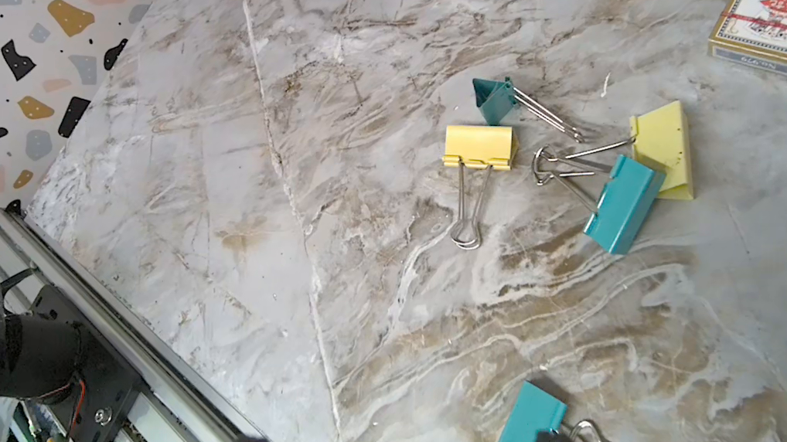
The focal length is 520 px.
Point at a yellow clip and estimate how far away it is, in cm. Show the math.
Position in the image: (659, 130)
Edges: (657, 110), (668, 199)
Span in pixels = sqrt((668 - 657)^2 + (199 - 110)^2) = 90 px
Actual span: about 5.2 cm
Distance = focal length * actual span / span in pixels = 520 * 5.2 / 90 = 30.0 cm
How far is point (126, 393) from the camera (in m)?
0.439
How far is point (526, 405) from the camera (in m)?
0.288
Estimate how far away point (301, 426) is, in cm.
36.4
